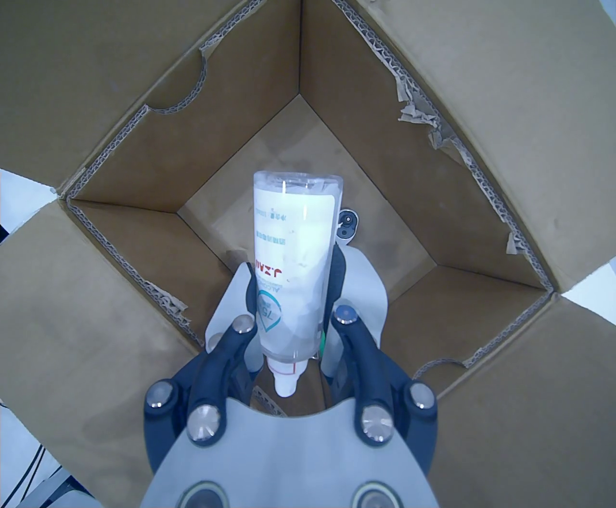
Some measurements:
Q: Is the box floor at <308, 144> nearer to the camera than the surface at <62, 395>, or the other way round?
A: the surface at <62, 395>
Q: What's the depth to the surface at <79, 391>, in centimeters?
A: around 15.0 cm
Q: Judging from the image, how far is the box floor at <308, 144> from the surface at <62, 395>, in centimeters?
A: around 32.7 cm
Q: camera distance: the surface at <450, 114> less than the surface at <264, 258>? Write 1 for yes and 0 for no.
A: 0
